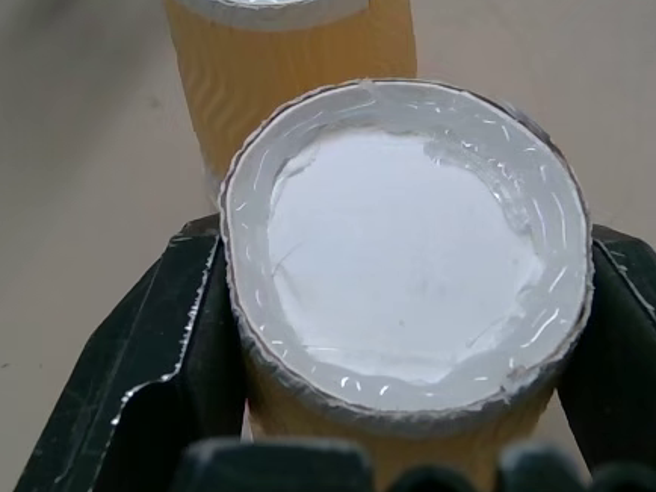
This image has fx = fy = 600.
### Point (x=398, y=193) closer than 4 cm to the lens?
No.

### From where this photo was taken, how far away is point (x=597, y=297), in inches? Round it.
3 in.

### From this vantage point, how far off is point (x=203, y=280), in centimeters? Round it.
7 cm.

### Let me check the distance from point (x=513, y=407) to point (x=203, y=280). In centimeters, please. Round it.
4 cm.

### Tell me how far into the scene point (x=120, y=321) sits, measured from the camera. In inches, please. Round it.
3 in.

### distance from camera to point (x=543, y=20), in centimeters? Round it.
22 cm.

